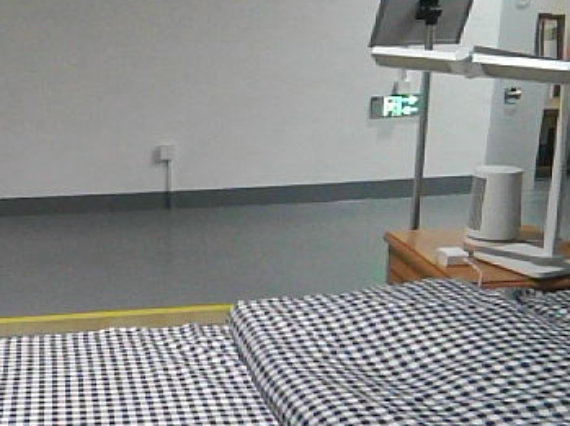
### how big is the white cylinder at pixel <495, 219> lengthwise
Use meters. Answer in a sentence.
The longest visible dimension of the white cylinder at pixel <495, 219> is 0.18 meters.

### i need the depth for the white cylinder at pixel <495, 219>
Use meters. Answer in a sentence.
The camera is separated from the white cylinder at pixel <495, 219> by 1.97 meters.

